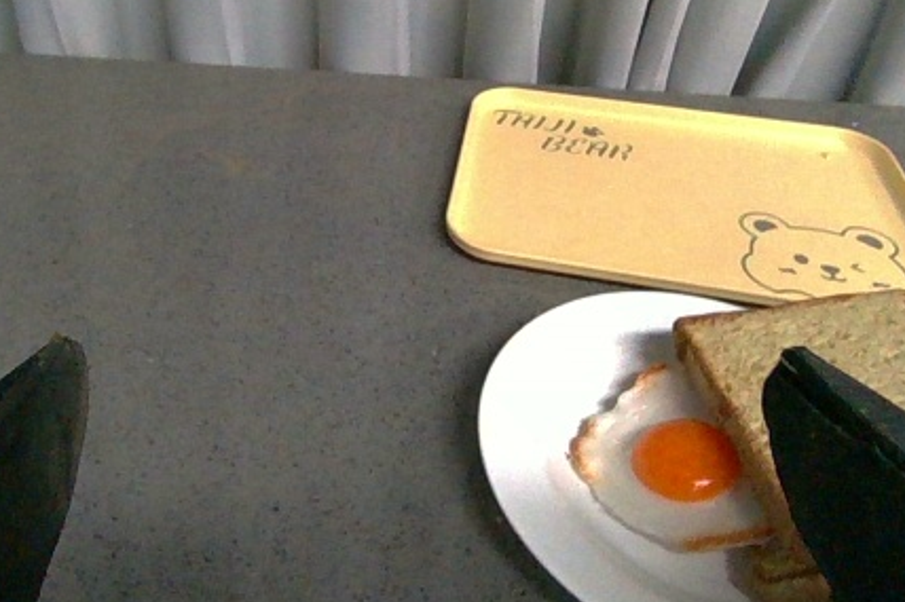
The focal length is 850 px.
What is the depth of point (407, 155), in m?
0.63
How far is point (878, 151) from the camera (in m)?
0.62
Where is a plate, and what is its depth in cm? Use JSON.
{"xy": [567, 364], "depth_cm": 41.8}
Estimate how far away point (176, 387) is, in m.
0.42
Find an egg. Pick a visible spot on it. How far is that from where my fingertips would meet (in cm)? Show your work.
Where the fingertips would meet: at (417, 369), depth ≈ 10.2 cm
Egg: at (652, 455), depth ≈ 36.6 cm
Ahead = object depth - fingertip depth = 36.6 - 10.2 = 26.4 cm
Right of the fingertips ≈ 12.6 cm
Down from the fingertips ≈ 9.4 cm
Straight-line distance = sqrt(ahead^2 + right^2 + down^2) = sqrt(26.4^2 + 12.6^2 + 9.4^2) = 30.7 cm
